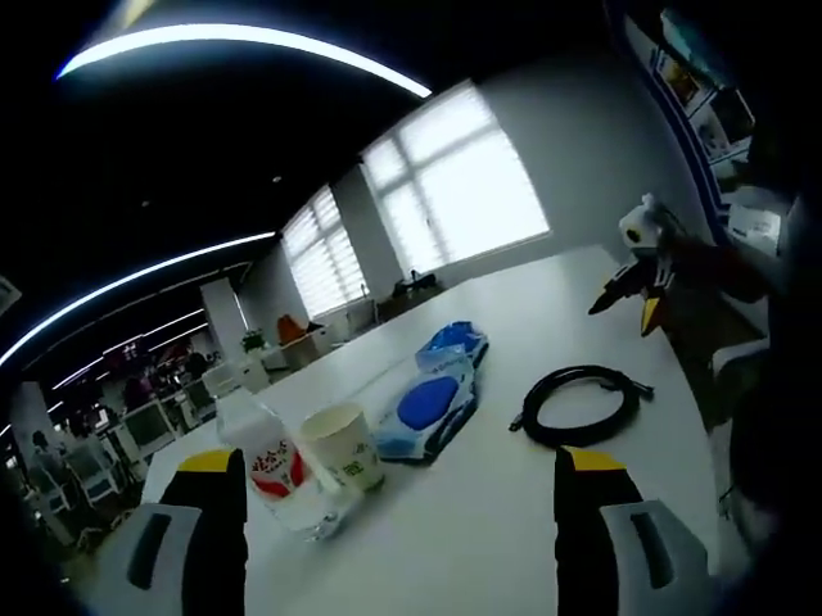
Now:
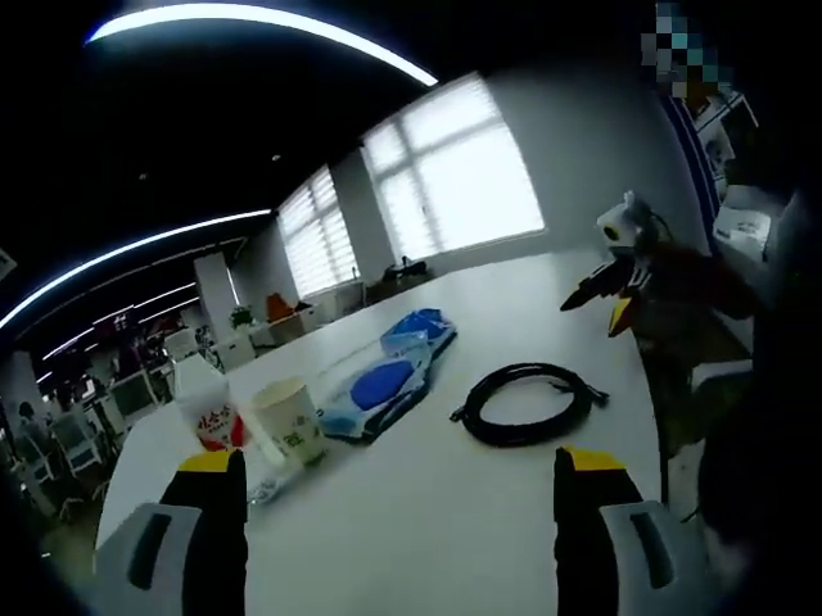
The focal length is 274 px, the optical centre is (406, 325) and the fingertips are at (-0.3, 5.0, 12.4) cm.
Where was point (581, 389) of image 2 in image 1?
[627, 386]
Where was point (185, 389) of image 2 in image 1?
[229, 424]
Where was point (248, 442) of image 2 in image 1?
[309, 478]
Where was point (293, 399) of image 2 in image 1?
[351, 427]
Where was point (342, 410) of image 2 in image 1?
[392, 431]
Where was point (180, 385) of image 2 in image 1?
[225, 420]
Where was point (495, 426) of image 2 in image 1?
[559, 431]
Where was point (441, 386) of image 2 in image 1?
[488, 399]
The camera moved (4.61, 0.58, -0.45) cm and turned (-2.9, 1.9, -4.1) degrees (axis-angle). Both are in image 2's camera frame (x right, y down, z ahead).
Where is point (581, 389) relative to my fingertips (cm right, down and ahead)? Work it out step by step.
Same point in image 1: (627, 386)
Lens distortion: too large to triangulate
Depth by eye ≈ 22.0 cm
Right of the camera ≈ 16.9 cm
Down from the camera ≈ 6.2 cm
Offset = (right, down, depth) - fingertips = (16.9, 6.2, 22.0) - (-0.3, 5.0, 12.4) = (17.2, 1.2, 9.6) cm
Between the fingers? no
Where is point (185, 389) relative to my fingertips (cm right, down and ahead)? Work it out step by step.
Same point in image 1: (229, 424)
Lens distortion: too large to triangulate
Depth by eye ≈ 17.0 cm
Right of the camera ≈ -18.7 cm
Down from the camera ≈ 5.4 cm
Offset = (right, down, depth) - fingertips = (-18.7, 5.4, 17.0) - (-0.3, 5.0, 12.4) = (-18.4, 0.4, 4.6) cm
Between the fingers? no
